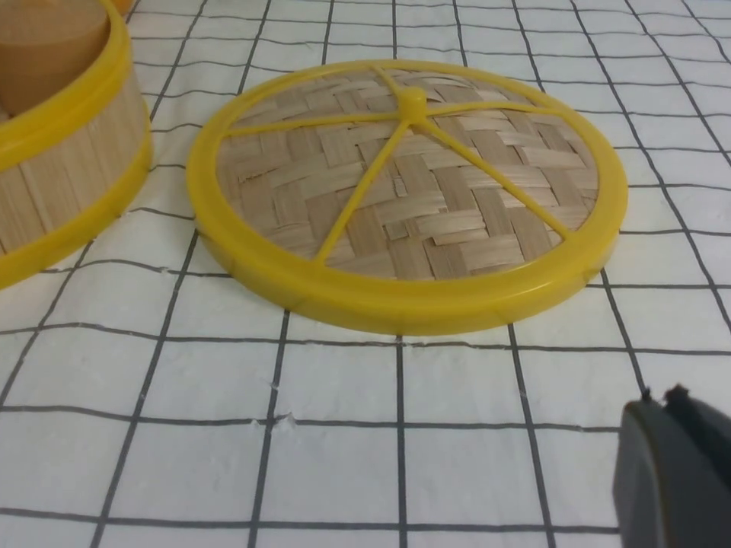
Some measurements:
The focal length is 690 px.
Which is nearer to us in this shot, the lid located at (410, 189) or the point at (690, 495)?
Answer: The point at (690, 495)
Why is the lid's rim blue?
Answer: The rim of the woven lid is actually yellow, not blue.
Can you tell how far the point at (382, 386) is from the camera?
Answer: 0.268 metres
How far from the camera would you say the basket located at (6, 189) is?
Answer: 0.287 metres
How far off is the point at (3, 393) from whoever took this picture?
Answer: 0.264 metres
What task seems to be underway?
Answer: The robot seems to be handling a round woven basket and its lid, perhaps to put the lid on or take it off.
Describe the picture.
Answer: A round woven lid with a yellow rim and spokes lies on a white surface with a dark grid, beside a partly visible yellow-rimmed container at the left and a dark gripper part at the lower right.
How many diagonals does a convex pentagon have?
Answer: A convex pentagon has five diagonals.
